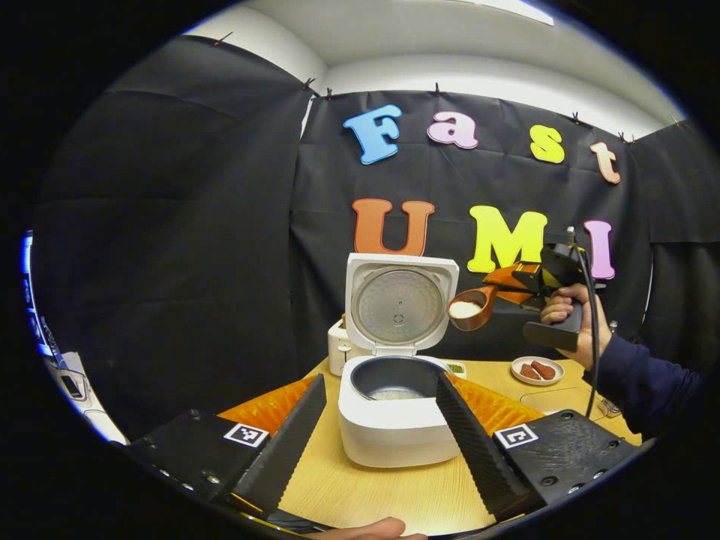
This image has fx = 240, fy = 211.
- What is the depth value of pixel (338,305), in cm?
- Approximately 92.9 cm.
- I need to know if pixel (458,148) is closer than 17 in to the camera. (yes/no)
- No
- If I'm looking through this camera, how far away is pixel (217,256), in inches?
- The camera is 27.9 in from pixel (217,256).
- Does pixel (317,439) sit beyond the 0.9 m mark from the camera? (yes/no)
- No
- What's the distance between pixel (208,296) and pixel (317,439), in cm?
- Looks like 59.8 cm.
